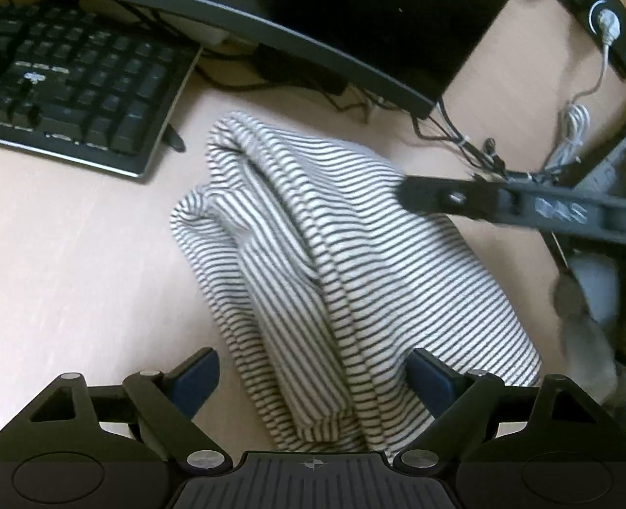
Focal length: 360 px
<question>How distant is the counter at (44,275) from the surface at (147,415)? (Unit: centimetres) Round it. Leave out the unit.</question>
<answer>13</answer>
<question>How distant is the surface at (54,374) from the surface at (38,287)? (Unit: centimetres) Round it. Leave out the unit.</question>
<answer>5</answer>
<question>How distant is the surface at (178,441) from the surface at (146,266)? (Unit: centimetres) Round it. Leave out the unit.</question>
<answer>14</answer>
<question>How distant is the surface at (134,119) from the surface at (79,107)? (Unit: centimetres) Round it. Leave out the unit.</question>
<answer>4</answer>
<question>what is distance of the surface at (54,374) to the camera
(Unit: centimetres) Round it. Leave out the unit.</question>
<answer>13</answer>
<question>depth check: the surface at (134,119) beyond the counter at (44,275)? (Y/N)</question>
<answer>Y</answer>
